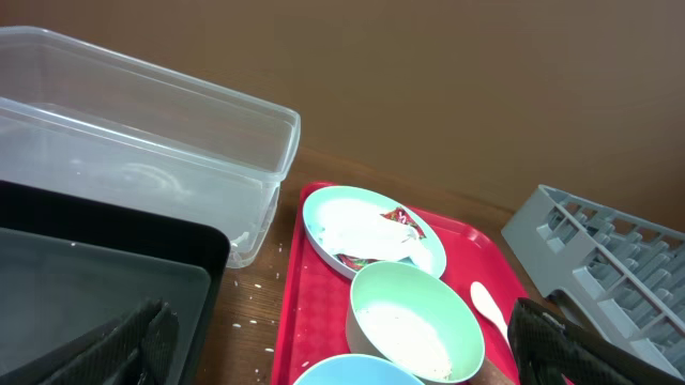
(1) How far in front of the end effector tip, along its axis, is the pale green bowl at (391, 282)?
A. 190 millimeters B. 771 millimeters C. 1553 millimeters D. 383 millimeters
Solution: A
(2) The pale green bowl at (391, 282) left of the gripper?
A. Yes B. No
Solution: B
